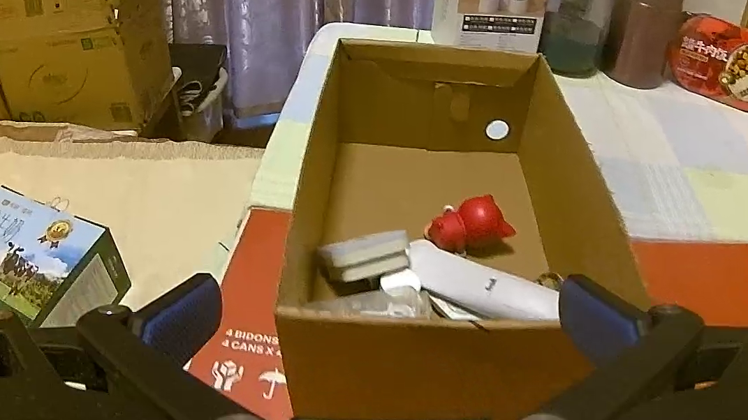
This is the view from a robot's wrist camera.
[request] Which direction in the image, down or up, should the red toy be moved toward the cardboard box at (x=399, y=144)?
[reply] up
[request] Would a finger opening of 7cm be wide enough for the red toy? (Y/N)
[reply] Y
